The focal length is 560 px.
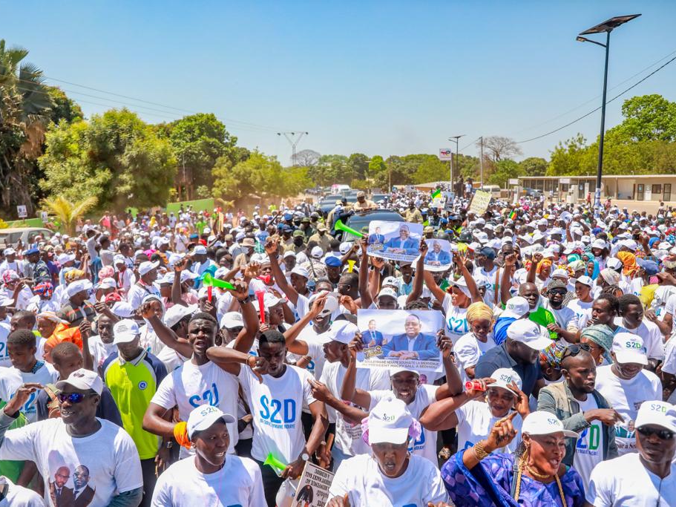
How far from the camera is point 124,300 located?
7505 mm

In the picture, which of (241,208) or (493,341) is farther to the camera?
(241,208)

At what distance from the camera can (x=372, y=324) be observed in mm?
4149

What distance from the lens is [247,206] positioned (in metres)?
51.0

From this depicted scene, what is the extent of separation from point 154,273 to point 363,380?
4.25m

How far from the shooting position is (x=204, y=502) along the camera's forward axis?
286 centimetres

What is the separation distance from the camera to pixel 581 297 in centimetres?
654

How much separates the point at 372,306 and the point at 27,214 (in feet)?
98.9

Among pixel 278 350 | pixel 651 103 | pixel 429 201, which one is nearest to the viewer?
pixel 278 350

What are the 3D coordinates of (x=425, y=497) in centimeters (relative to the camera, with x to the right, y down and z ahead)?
(44, 124, 284)

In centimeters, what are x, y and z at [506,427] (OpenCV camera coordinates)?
(79, 81, 260)

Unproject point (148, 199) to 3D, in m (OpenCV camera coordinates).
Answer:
(-10.40, -2.98, 30.93)

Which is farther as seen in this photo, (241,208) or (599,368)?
(241,208)

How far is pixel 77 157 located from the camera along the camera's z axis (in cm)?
2975

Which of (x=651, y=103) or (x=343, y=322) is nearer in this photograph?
(x=343, y=322)

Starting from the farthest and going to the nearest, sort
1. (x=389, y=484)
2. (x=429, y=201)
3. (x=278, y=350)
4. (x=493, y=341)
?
(x=429, y=201)
(x=493, y=341)
(x=278, y=350)
(x=389, y=484)

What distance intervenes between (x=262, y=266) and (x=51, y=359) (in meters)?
3.27

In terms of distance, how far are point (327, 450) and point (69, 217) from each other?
73.4ft

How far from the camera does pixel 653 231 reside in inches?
574

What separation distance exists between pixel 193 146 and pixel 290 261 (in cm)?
4723

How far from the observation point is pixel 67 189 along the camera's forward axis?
28.5 m

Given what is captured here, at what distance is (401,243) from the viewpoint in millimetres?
6421

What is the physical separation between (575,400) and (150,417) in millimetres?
2842
